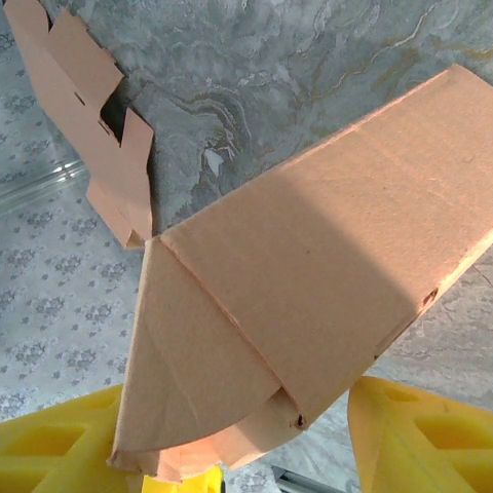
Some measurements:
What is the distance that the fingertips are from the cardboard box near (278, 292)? 31 mm
